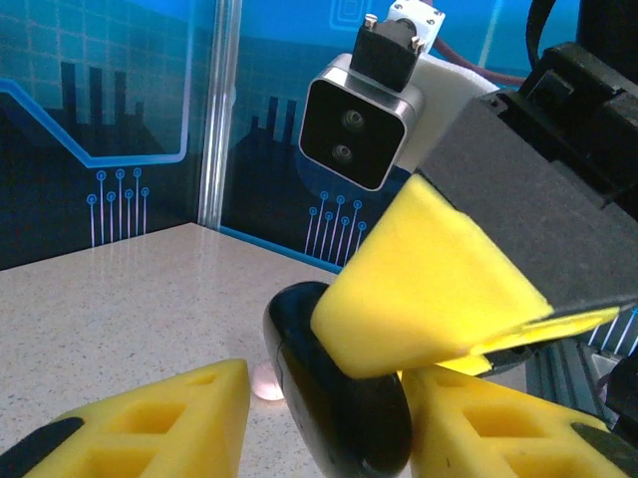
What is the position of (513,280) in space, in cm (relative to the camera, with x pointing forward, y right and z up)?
(6.7, 3.4, -0.7)

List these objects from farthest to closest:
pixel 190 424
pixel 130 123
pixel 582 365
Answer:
pixel 130 123
pixel 582 365
pixel 190 424

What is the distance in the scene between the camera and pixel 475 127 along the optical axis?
3.40 inches

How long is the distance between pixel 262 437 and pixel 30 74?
1.821 ft

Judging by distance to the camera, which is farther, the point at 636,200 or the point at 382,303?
the point at 636,200

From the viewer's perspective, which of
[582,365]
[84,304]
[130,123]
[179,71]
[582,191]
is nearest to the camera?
[582,191]

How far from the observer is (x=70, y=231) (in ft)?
2.067

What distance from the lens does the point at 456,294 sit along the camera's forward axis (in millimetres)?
67

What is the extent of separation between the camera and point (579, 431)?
0.062 metres

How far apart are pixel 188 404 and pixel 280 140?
2.543ft

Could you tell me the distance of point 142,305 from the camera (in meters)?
0.529

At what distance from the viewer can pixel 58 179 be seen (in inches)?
23.31

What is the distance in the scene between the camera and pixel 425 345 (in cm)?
6.7

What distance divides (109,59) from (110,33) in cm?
3.8

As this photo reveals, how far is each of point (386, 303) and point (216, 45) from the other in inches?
33.51

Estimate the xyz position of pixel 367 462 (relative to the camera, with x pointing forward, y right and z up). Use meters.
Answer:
(0.068, 0.009, -0.040)

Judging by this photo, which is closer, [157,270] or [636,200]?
[636,200]

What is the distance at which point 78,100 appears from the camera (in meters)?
0.586

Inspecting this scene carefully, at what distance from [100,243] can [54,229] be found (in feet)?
0.290

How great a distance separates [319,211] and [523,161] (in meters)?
0.721

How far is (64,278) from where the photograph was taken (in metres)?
0.558

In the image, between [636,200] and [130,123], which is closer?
[636,200]

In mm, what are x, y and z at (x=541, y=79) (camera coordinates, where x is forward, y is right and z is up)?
(104, 60, 43)
